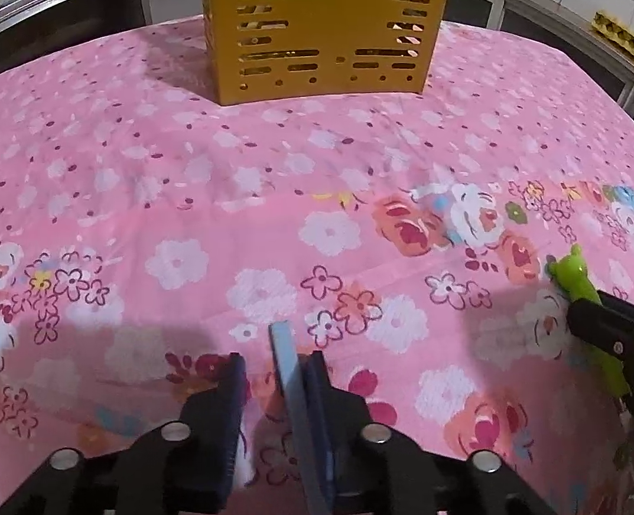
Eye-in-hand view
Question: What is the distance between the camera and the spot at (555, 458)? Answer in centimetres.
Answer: 11.0 centimetres from the camera.

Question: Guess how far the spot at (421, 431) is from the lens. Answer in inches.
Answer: I'd estimate 4.5 inches.

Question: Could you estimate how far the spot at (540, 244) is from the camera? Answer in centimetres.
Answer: Around 17.4 centimetres.

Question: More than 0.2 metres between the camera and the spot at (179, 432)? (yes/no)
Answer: no

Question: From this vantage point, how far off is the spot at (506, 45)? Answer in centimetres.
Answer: It's about 37.3 centimetres away.

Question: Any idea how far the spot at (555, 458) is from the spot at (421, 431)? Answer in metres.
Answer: ~0.067 metres

